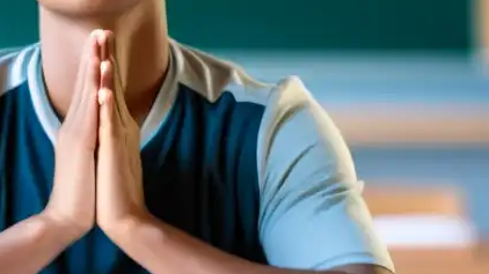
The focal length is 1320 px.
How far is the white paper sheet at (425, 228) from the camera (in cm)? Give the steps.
Opposite edges: (376, 230), (476, 231)
Actual size ≈ 20.5 cm
Apparent size = √((476 - 376)² + (231 - 230)²) = 100 px
Depth = focal length × actual size / apparent size = 1320 × 20.5 / 100 = 270.6 cm
